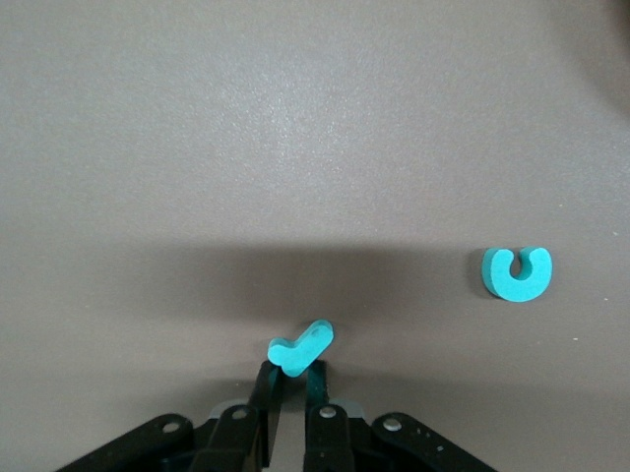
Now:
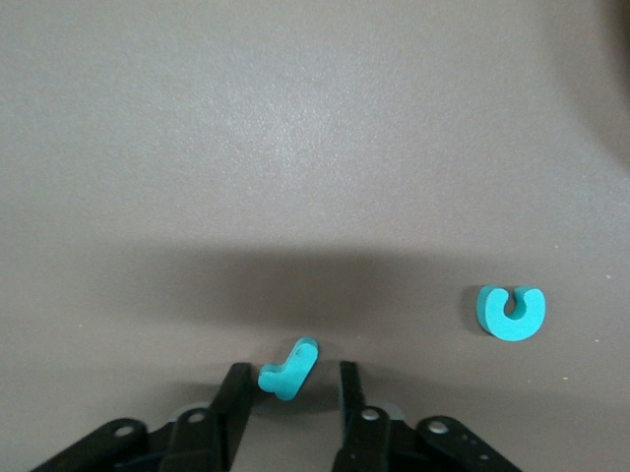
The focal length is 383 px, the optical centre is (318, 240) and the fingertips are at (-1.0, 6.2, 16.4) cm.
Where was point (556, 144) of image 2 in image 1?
[556, 100]
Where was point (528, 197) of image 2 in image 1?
[529, 156]
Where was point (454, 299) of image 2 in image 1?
[459, 263]
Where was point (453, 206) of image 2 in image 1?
[453, 169]
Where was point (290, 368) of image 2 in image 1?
[304, 345]
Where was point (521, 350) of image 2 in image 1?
[528, 312]
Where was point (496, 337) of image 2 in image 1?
[503, 299]
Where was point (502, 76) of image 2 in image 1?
[497, 33]
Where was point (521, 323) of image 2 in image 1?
[527, 283]
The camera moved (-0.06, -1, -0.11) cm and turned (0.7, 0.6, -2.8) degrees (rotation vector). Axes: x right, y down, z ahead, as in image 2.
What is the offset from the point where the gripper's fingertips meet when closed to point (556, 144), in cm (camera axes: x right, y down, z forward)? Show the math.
Match in image 1: (556, 100)
Lens distortion: small
Corrected for the turn = (556, 100) rotated by (-0.7, -0.6, 2.8) degrees = (556, 118)
Disparity in y = 118 - 144 = -26 px
Pixels from centre = 118 - 240 = -122 px
Depth = (focal length * move down - pixels from centre * move ahead) / disparity = (383 * (-1) - (-122) * (-0.11)) / (-26) = (-383 - 13.42) / (-26) = -396.42 / (-26) = 15.2 cm
Right of the camera ≈ 9.6 cm
Down from the camera ≈ -3.9 cm
Offset = (right, down, depth) - fingertips = (9.6, -3.9, 15.2) - (-1.0, 6.2, 16.4) = (10.6, -10.1, -1.2) cm
Would the fingertips close on that exact spot? no
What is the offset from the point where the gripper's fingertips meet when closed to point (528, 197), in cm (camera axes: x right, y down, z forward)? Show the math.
Match in image 1: (529, 156)
Lens distortion: small
Corrected for the turn = (529, 156) rotated by (-0.7, -0.6, 2.8) degrees = (527, 172)
Disparity in y = 172 - 197 = -25 px
Pixels from centre = 172 - 240 = -68 px
Depth = (focal length * move down - pixels from centre * move ahead) / disparity = (383 * (-1) - (-68) * (-0.11)) / (-25) = (-383 - 7.48) / (-25) = -390.48 / (-25) = 15.6 cm
Right of the camera = (x - centre x) * depth / focal length = (528 - 318) * 15.6 / 383 = 8.6 cm
Down from the camera = (y - centre y) * depth / focal length = (197 - 240) * 15.6 / 383 = -1.8 cm
Offset = (right, down, depth) - fingertips = (8.6, -1.8, 15.6) - (-1.0, 6.2, 16.4) = (9.6, -8.0, -0.8) cm
Would the fingertips close on that exact spot? no
